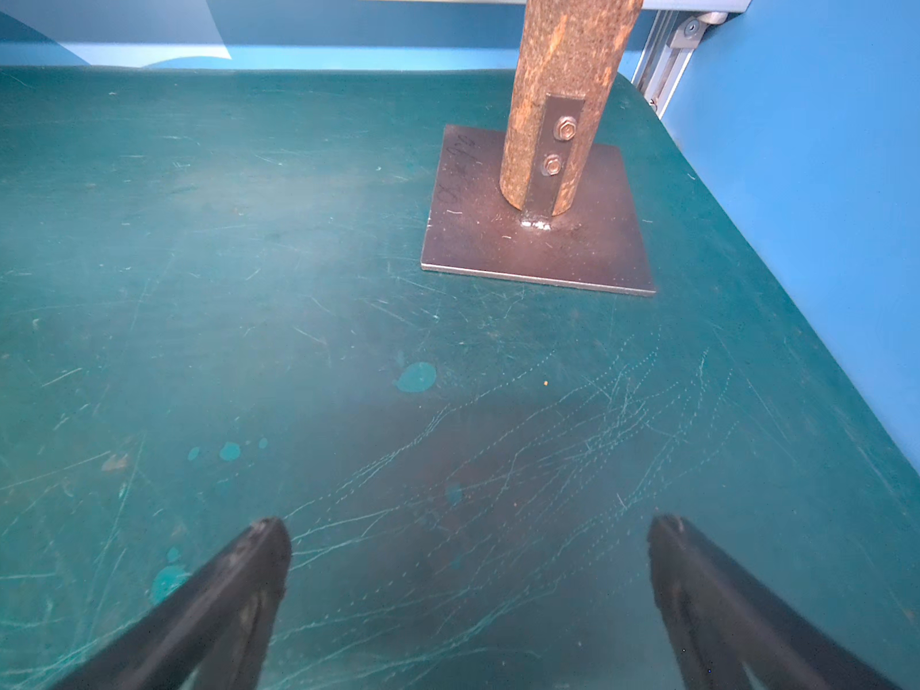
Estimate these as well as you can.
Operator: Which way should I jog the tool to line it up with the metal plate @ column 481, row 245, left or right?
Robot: Right
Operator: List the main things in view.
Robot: A wooden post bolted to a metal base, a scratched green surface, blue panels, a metal frame and two dark gripper fingers are in view.
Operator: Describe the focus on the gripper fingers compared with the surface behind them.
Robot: Fingers blurry, surface sharper
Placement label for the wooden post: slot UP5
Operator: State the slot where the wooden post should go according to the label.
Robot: The wooden post should go in slot UP5.
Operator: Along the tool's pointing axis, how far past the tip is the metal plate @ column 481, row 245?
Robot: About 184 mm
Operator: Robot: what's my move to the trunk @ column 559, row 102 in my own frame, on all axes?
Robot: 49 mm right; 96 mm up; 161 mm forward
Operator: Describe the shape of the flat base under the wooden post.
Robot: Flat and roughly square
